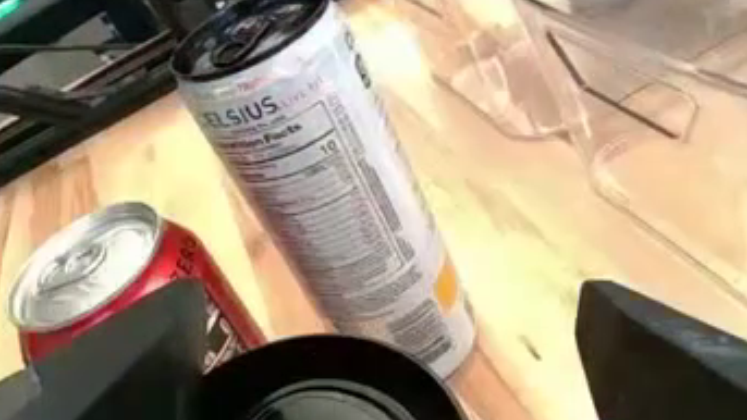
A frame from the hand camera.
(1) Is the silver can seen at (279, 96) small enough across to fit a 7.6 centimeters opening? Write 1 for yes and 0 for no.
Solution: 1
(2) Estimate the camera's range to the silver can seen at (279, 96).
Solution: About 20.5 centimeters.
(3) How far is the red can seen at (125, 251) from the silver can seen at (279, 96)?
Solution: About 6.8 centimeters.
(4) Need the silver can seen at (279, 96)'s length.
Solution: About 15.9 centimeters.
(5) What depth does the camera see the red can seen at (125, 251) at?
Solution: About 21.7 centimeters.
